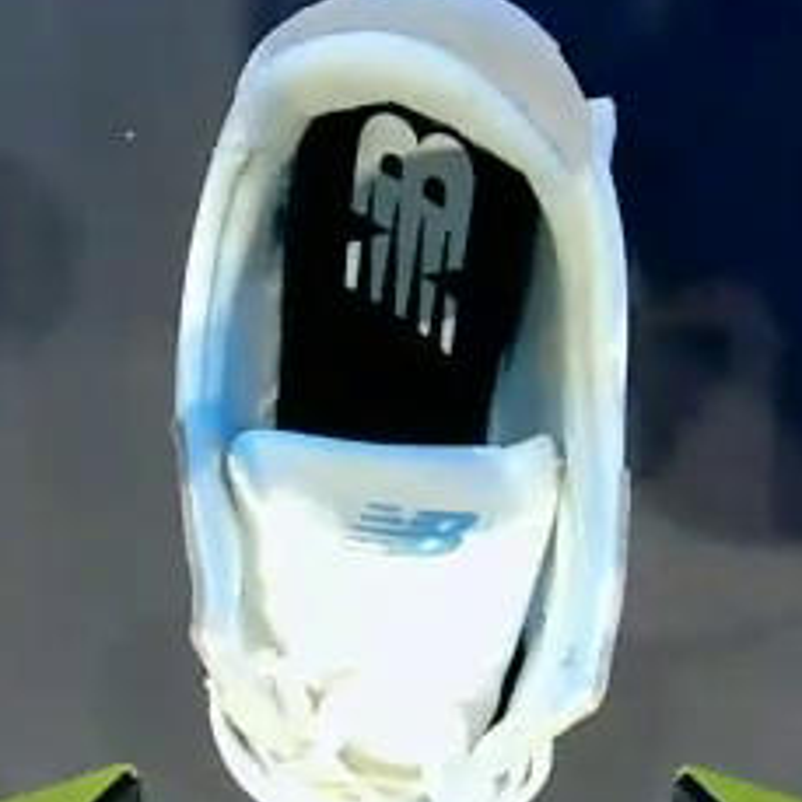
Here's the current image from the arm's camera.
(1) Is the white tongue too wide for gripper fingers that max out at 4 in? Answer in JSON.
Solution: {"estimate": false}
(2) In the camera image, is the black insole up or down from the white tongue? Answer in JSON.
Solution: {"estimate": "up"}
